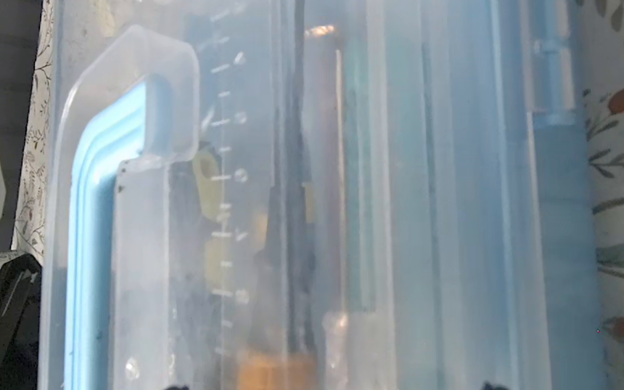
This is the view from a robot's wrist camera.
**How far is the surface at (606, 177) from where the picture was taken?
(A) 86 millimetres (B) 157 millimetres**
B

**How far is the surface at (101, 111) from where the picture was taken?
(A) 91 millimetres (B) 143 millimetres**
B

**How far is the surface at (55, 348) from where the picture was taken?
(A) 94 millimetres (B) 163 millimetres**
B

